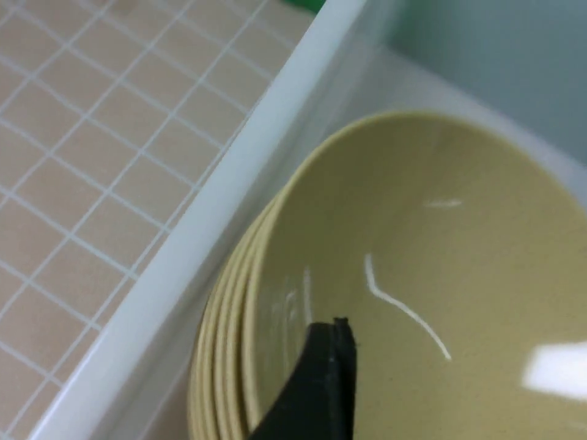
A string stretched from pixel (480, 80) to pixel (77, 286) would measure 0.377 meters.
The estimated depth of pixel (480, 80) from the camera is 0.497 meters.
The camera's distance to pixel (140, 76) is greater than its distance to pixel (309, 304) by 0.174 meters.
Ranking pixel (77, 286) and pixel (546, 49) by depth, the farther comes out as pixel (546, 49).
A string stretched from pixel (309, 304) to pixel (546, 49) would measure 0.318 meters.
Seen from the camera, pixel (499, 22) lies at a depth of 0.448 meters.
